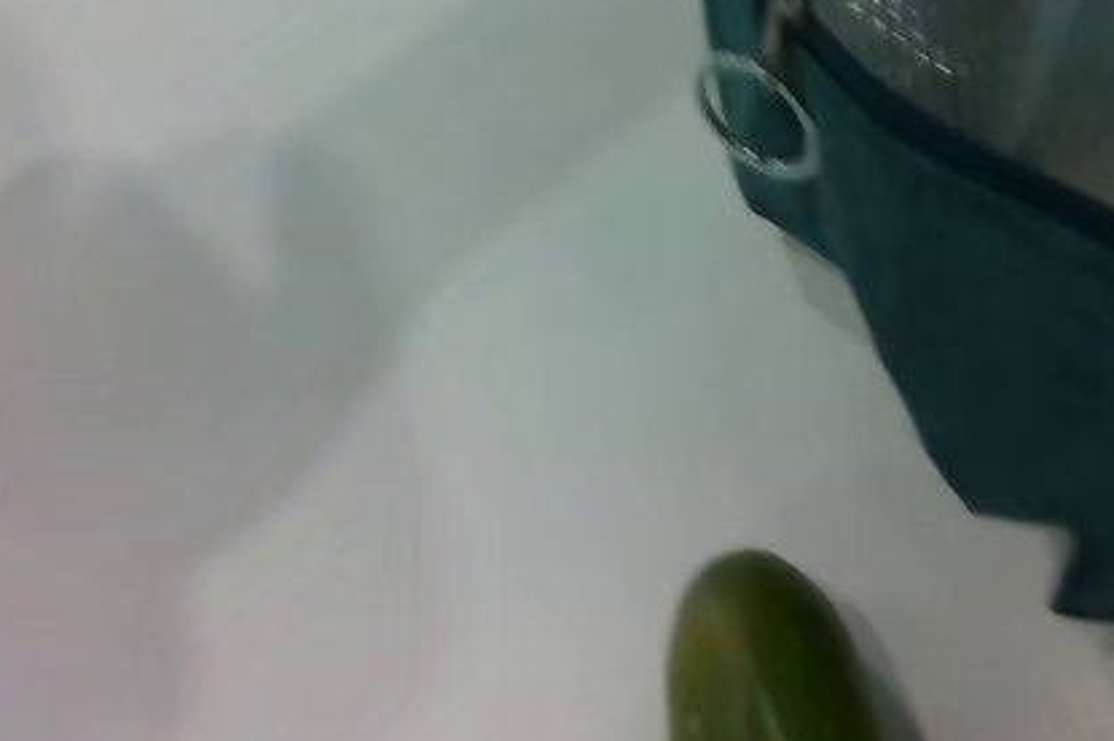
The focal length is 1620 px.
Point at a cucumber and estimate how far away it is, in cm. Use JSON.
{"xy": [769, 696], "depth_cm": 29.0}
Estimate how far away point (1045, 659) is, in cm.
32.6
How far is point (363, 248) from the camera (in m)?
0.416
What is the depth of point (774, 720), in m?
0.287
